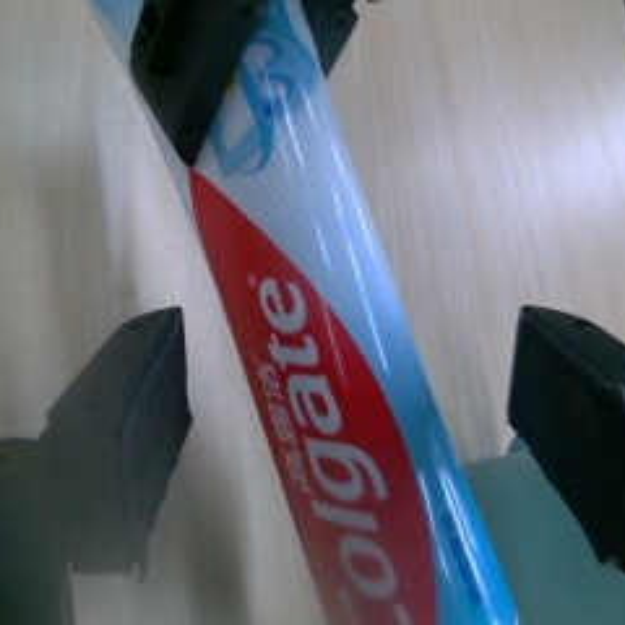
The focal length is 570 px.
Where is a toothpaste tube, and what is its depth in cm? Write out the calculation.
Position in the image: (394, 537)
Edge pixels: (244, 364), (401, 308)
Size in the image = √((401 − 244)² + (364 − 308)²) = 167 px
True size ≈ 3.2 cm
Distance from the camera = focal length × true size ÷ size in the image = 570 × 3.2 ÷ 167 = 10.9 cm
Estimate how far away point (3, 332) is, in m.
0.149
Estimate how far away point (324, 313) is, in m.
0.100
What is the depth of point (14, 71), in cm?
17.0
